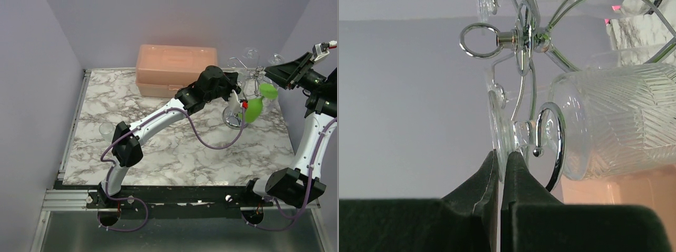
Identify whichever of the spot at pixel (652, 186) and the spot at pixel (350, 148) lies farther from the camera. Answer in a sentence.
Out of the spot at pixel (652, 186) and the spot at pixel (350, 148), the one further from the camera is the spot at pixel (350, 148).
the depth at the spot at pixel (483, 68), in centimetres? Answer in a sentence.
The range from the camera to the spot at pixel (483, 68) is 58.2 centimeters.
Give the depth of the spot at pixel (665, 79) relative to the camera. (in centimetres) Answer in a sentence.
The z-distance from the camera to the spot at pixel (665, 79) is 13.3 centimeters.
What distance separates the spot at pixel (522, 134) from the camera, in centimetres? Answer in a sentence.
From the lens, the spot at pixel (522, 134) is about 14.1 centimeters away.
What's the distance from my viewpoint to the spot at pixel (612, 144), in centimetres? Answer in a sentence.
Along the camera's viewing axis, the spot at pixel (612, 144) is 12.4 centimeters out.
